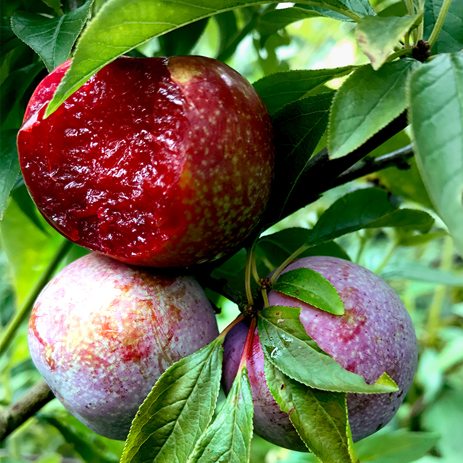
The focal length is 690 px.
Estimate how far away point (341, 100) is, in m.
0.155
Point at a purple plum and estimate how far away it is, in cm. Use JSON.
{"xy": [344, 341], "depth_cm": 17.3}
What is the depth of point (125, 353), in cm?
17.5
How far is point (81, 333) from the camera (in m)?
0.177
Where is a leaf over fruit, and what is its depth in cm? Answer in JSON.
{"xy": [308, 355], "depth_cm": 16.6}
